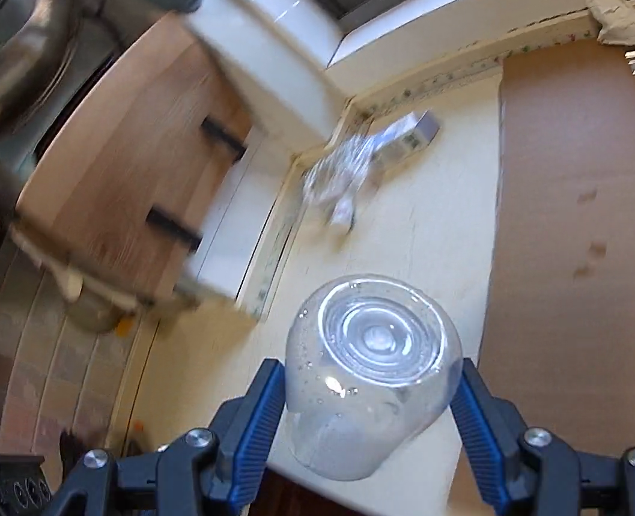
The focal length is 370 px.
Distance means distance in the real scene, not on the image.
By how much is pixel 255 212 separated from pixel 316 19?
1.152 ft

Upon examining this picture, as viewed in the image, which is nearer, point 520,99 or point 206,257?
point 520,99

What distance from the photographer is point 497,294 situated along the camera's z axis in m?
0.272

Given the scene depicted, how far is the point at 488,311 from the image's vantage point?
272mm

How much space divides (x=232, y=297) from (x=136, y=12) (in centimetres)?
43.5

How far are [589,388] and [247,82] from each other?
532 mm

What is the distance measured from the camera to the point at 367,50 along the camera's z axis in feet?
1.586

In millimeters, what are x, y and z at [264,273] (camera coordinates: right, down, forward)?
(-80, 22, 545)

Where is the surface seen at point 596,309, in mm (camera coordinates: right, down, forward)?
(194, 36, 202)

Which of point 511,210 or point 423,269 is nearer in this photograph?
point 511,210

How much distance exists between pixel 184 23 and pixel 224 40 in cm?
6.7

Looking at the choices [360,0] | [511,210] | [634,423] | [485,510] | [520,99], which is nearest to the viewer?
[634,423]

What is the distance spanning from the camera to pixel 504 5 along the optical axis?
0.338m

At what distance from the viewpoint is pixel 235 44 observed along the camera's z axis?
1.475ft

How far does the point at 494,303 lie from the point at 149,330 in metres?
0.859

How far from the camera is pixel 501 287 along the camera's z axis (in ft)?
0.892

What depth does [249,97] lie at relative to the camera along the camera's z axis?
1.662 feet

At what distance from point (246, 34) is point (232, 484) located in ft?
1.804

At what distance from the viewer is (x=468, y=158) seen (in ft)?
1.237

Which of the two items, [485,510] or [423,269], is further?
[423,269]

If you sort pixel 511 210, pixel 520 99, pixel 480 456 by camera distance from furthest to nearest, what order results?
pixel 520 99, pixel 511 210, pixel 480 456

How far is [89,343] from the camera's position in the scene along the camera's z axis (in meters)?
0.777

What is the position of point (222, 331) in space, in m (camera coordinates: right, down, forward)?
(-0.163, 0.122, 0.603)
